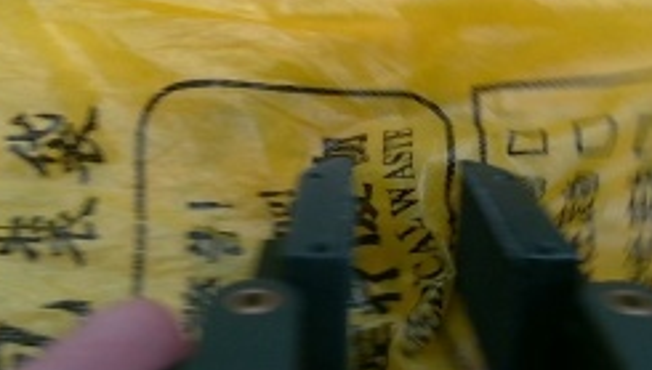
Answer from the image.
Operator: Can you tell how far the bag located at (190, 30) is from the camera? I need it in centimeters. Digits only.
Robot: 13.4
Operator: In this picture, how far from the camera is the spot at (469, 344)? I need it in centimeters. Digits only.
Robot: 9.1
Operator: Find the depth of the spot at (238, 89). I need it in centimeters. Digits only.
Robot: 12.4
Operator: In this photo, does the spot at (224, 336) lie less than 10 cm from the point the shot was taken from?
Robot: yep
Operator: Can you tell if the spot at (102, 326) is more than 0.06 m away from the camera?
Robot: yep
